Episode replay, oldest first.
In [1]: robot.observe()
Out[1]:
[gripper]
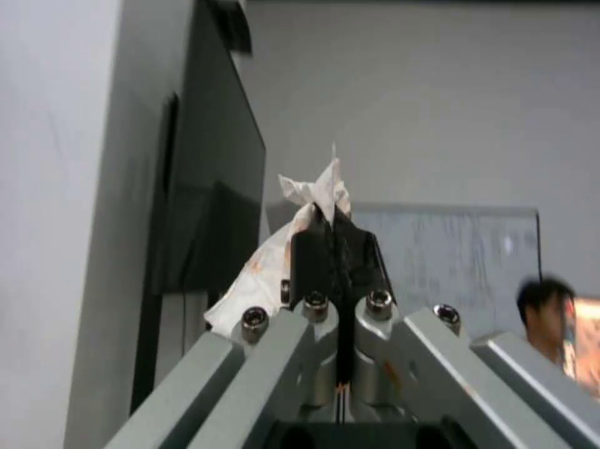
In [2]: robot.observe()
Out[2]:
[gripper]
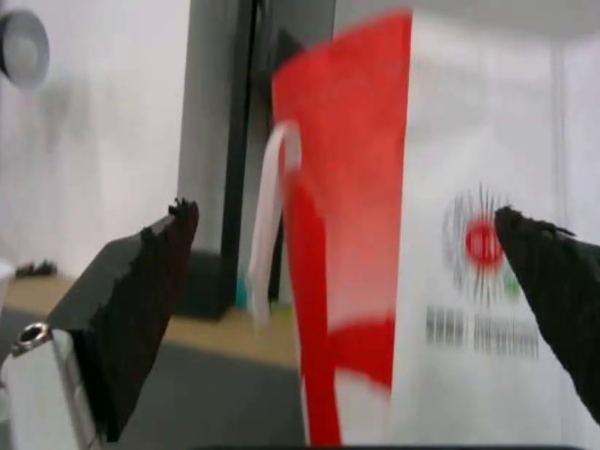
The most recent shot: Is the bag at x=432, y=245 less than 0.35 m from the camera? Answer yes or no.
Yes

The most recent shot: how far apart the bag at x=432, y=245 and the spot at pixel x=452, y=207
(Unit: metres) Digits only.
0.02

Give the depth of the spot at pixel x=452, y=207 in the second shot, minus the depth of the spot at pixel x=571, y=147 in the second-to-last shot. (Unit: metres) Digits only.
-2.50

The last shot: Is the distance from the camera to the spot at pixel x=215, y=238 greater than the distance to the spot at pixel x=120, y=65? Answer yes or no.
Yes

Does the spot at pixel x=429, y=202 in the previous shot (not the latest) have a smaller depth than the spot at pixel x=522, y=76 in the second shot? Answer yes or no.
No

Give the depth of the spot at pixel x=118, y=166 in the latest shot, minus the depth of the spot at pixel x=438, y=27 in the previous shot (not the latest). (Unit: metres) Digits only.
-1.98

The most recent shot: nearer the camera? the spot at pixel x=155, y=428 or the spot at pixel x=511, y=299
spot at pixel x=511, y=299

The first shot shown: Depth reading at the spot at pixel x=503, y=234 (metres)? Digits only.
2.70

